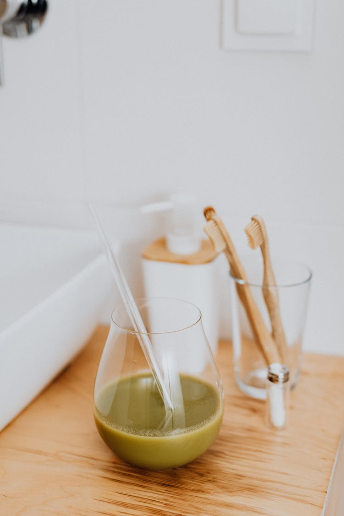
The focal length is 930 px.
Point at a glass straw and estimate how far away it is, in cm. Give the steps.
Location: (133, 313)
Opposite edges: (90, 202), (171, 408)
Size in the image = sqrt((171 - 90)^2 + (408 - 202)^2) = 221 px
Real size ≈ 18.0 cm
Distance = focal length * real size / size in the image = 930 * 18.0 / 221 = 75.7 cm
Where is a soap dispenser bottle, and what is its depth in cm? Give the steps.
Location: (183, 263)
Opposite edges: (164, 202), (214, 355)
Size in the image = sqrt((214 - 164)^2 + (355 - 202)^2) = 161 px
Real size ≈ 15.2 cm
Distance = focal length * real size / size in the image = 930 * 15.2 / 161 = 87.8 cm
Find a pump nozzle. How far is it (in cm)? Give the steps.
Location: (179, 223)
Opposite edges: (169, 195), (191, 254)
Size in the image = sqrt((191 - 169)^2 + (254 - 195)^2) = 63 px
Real size ≈ 5.9 cm
Distance = focal length * real size / size in the image = 930 * 5.9 / 63 = 87.1 cm
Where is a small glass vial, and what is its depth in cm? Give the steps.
Location: (277, 396)
Opposite edges: (276, 429), (278, 363)
Size in the image = sqrt((278 - 276)^2 + (429 - 363)^2) = 66 px
Real size ≈ 5.6 cm
Distance = focal length * real size / size in the image = 930 * 5.6 / 66 = 78.9 cm
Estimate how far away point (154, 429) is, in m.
0.71
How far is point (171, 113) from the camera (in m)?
0.90
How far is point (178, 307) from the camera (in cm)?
76.7
